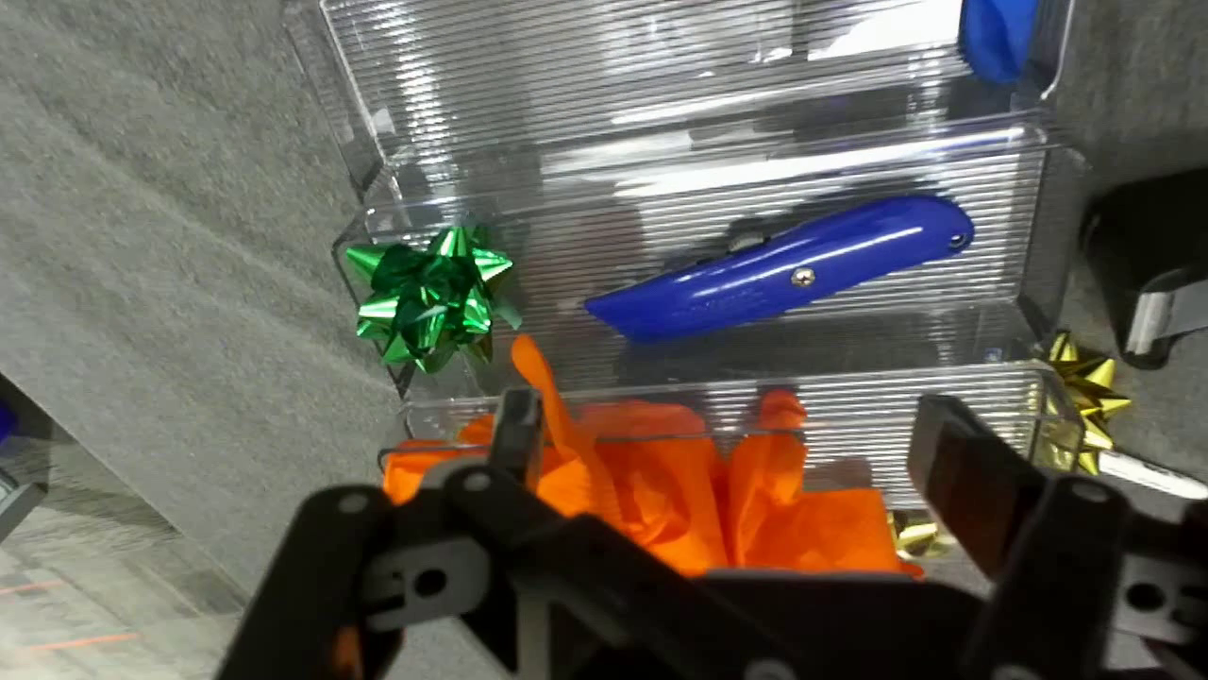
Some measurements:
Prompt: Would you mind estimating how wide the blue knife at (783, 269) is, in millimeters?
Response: 27 mm

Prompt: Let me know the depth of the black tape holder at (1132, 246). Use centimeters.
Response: 24.5 cm

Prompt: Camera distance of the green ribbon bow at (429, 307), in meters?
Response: 0.268 m

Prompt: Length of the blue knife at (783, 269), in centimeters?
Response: 13.0 cm

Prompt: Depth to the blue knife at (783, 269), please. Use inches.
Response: 9.8 in

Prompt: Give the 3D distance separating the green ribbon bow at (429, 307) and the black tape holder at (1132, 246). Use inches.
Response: 10.1 in

